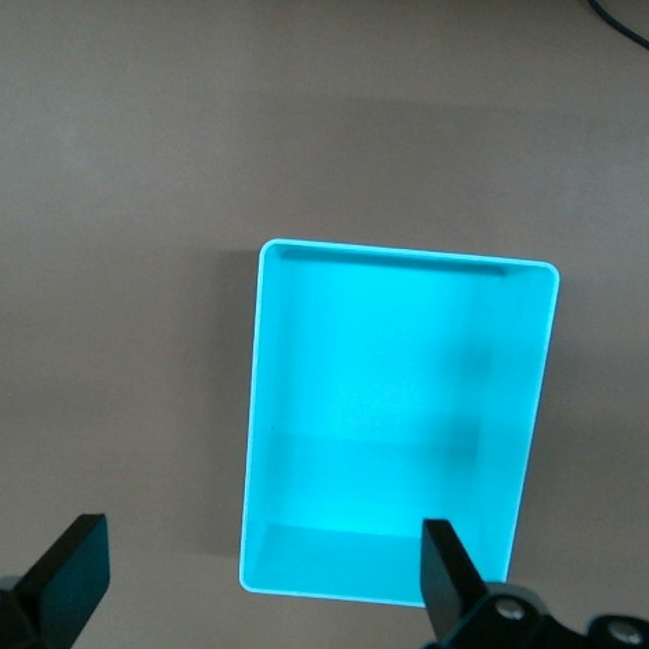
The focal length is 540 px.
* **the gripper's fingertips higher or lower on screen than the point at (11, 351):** lower
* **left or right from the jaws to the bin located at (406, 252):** right
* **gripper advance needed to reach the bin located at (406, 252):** 10.8 inches
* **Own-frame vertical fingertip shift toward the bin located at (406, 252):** up
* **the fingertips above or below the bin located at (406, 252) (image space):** below
